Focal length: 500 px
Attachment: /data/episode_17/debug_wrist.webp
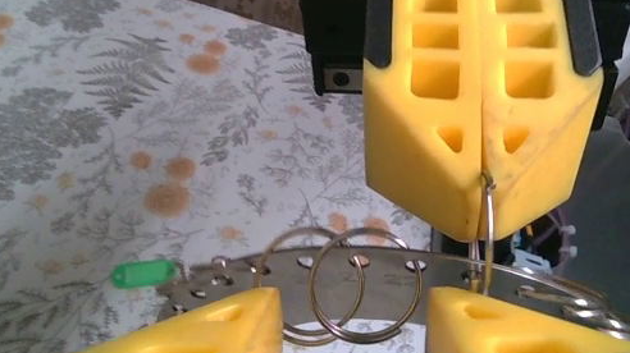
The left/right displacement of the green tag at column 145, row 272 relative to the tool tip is 165 mm left.
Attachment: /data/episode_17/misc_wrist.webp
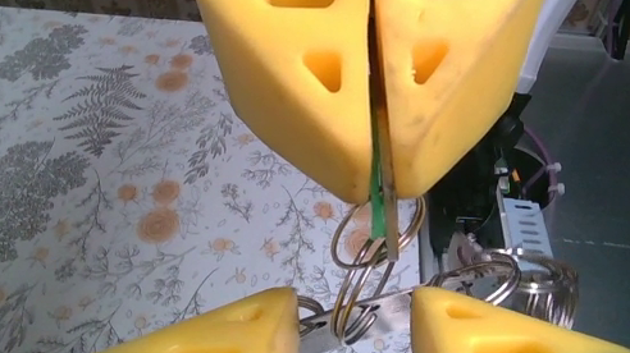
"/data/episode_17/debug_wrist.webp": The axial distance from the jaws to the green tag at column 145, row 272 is 238 mm.
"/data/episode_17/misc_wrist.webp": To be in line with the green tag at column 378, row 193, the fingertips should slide 3 mm right.
